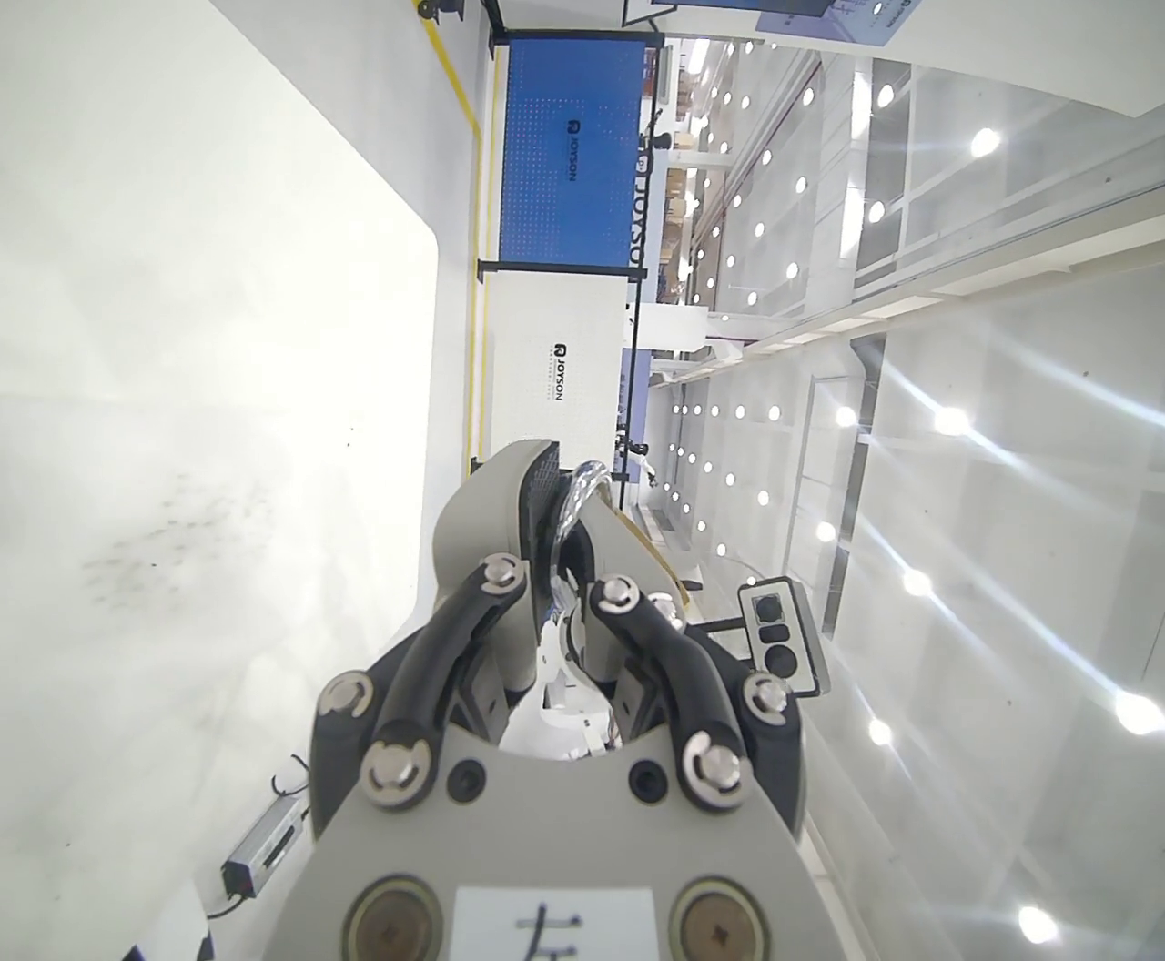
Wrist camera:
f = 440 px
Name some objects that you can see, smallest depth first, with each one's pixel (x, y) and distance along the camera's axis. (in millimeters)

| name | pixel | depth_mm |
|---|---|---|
| white partition panel | [216, 314] | 279 |
| blue partition panel | [571, 151] | 2775 |
| white partition panel | [557, 339] | 3101 |

